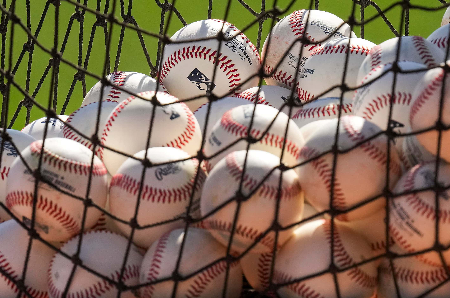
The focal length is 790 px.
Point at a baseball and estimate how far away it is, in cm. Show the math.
Pixel: (348, 167)
Endpoints: (336, 217), (362, 118)
Apparent size = √((362 − 336)² + (217 − 118)²) = 102 px
Real size ≈ 7.3 cm
Depth = focal length × real size / apparent size = 790 × 7.3 / 102 = 56.5 cm
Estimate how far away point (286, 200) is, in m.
0.57
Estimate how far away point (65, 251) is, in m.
0.61
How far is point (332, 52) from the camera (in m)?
0.74
